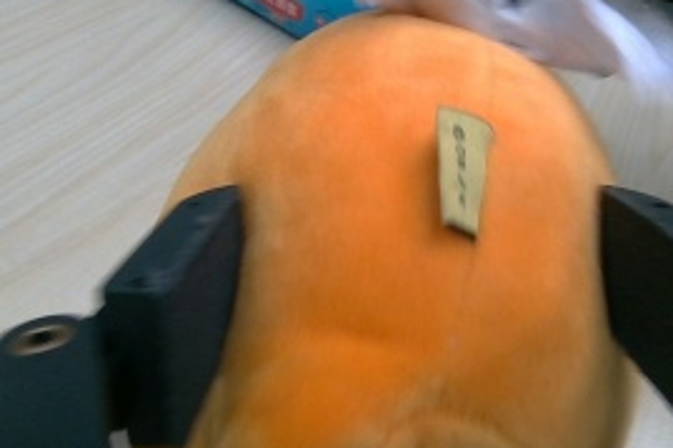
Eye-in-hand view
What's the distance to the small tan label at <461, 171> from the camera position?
Maybe 0.083 meters.
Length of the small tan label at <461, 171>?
I'd say 0.020 meters.
